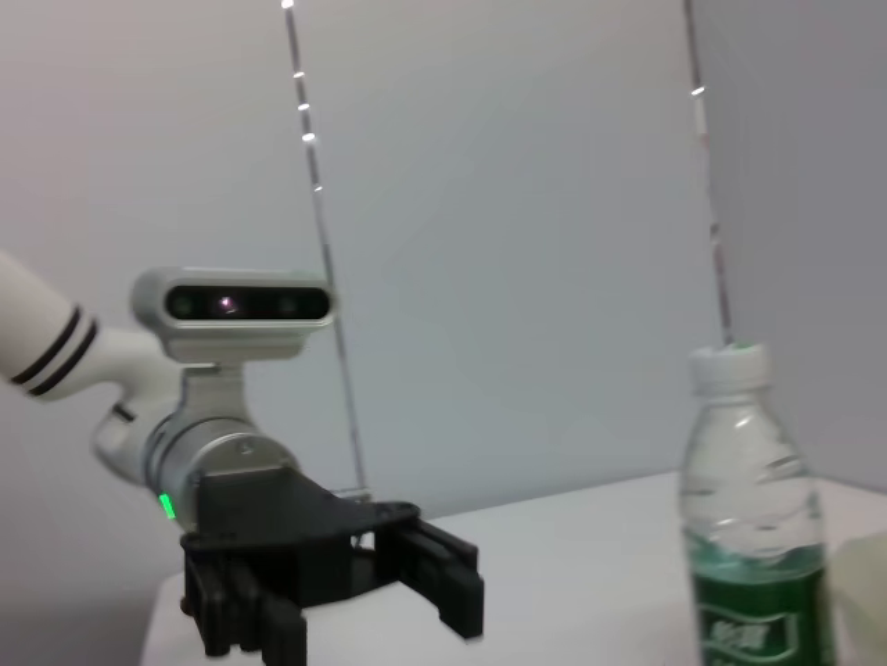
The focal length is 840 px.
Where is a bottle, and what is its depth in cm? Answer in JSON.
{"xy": [750, 502], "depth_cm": 35.3}
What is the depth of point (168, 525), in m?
0.772
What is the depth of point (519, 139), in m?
0.849
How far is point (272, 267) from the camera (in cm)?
80.4
